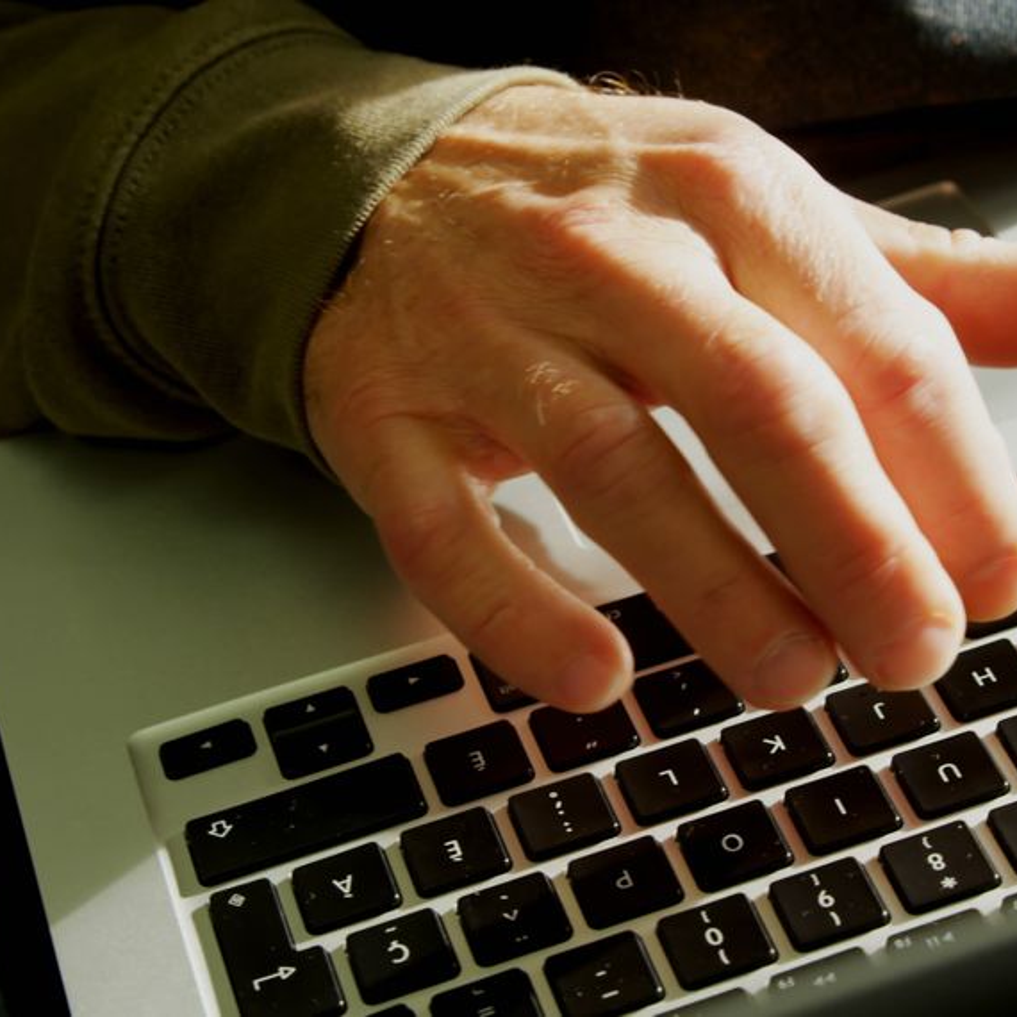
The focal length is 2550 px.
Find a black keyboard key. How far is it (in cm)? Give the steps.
Pixel: (304, 819)
Edges: (191, 855), (418, 782)
Size in pixels = √((418 − 191)² + (855 − 782)²) = 238 px
Real size ≈ 4.1 cm
Depth = focal length × real size / size in pixels = 2550 × 4.1 / 238 = 43.9 cm
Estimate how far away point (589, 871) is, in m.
0.427
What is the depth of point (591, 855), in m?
0.430
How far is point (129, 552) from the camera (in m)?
0.490
